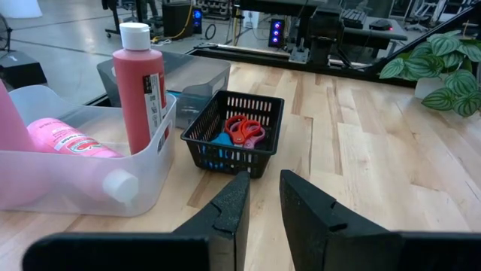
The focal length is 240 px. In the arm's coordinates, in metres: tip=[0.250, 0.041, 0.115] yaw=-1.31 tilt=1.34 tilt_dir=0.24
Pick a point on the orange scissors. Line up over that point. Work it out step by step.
Orange scissors: at (243, 128)
Going straight down, the gripper lands: below the image
Offset right in the image ~ -0.003 m
Offset up in the image ~ 0.244 m
Image right, in the arm's axes = (cos(yaw), sin(yaw)) = (cos(-1.31), sin(-1.31)) = (0.258, -0.966)
Image up, in the arm's axes = (-sin(yaw), cos(yaw)) = (0.966, 0.258)
Move = offset right * image right + offset up * image up = -0.003 * (0.258, -0.966) + 0.244 * (0.966, 0.258) = (0.235, 0.066) m
New position = tip + move = (0.250, 0.041) + (0.235, 0.066) = (0.485, 0.107) m
Distance to move = sqrt(0.235**2 + 0.066**2) = 0.244 m
Lined up before the move (within 0.02 m)? 0.244 >= 0.02, so no
